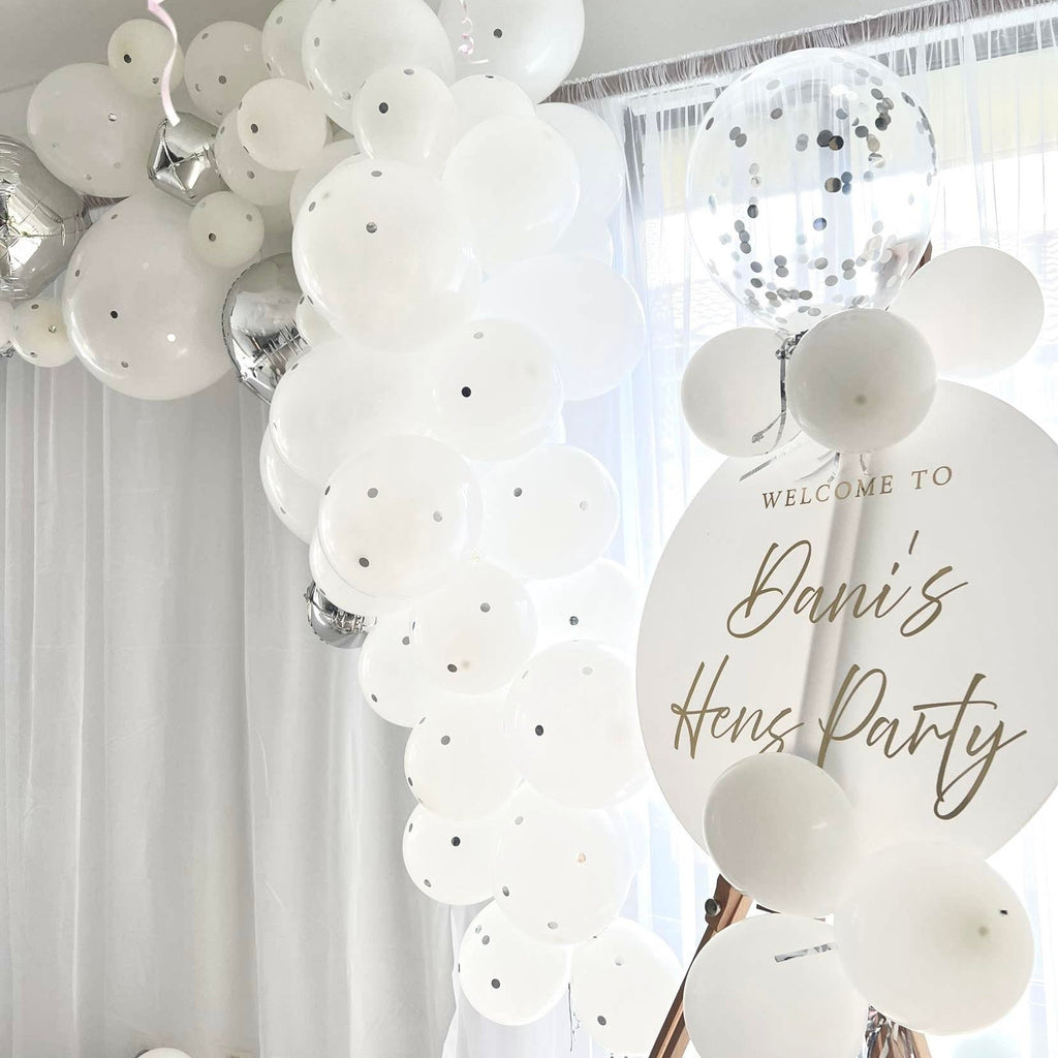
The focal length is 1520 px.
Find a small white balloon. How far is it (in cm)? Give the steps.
Location: (939, 937)
Endpoints: (857, 874), (1014, 1003)
Size in the image = sqrt((1014 - 857)**2 + (1003 - 874)**2) = 203 px
True size ~ 22.5 cm
Distance from the camera = focal length * true size / size in the image = 1520 * 22.5 / 203 = 168.5 cm
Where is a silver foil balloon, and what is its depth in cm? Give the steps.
Location: (263, 323)
Endpoints: (258, 396), (269, 257)
Size in the image = sqrt((269 - 258)**2 + (396 - 257)**2) = 139 px
True size ~ 22.2 cm
Distance from the camera = focal length * true size / size in the image = 1520 * 22.2 / 139 = 242.8 cm
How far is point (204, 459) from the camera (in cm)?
308.6
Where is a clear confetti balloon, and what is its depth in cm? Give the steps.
Location: (813, 185)
Endpoints: (778, 327), (845, 52)
Size in the image = sqrt((845 - 778)**2 + (327 - 52)**2) = 283 px
True size ~ 33.7 cm
Distance from the camera = focal length * true size / size in the image = 1520 * 33.7 / 283 = 181.0 cm
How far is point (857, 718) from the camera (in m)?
1.877
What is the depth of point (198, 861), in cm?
305.5
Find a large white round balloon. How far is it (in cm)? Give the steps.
Location: (145, 303)
Endpoints: (122, 204), (170, 398)
Size in the image = sqrt((170 - 122)**2 + (398 - 204)**2) = 200 px
True size ~ 33.5 cm
Distance from the camera = focal length * true size / size in the image = 1520 * 33.5 / 200 = 254.6 cm
